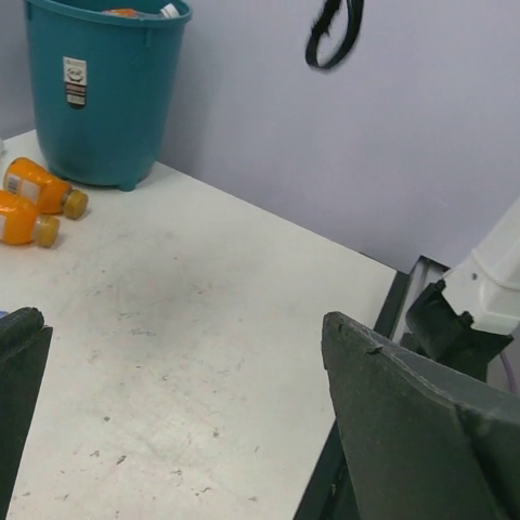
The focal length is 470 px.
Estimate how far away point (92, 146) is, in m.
0.705
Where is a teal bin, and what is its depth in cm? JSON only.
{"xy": [103, 56], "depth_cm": 61.0}
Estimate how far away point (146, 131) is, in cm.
73.0
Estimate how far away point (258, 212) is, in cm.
80.3
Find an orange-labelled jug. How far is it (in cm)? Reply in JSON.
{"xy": [0, 216], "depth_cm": 59.4}
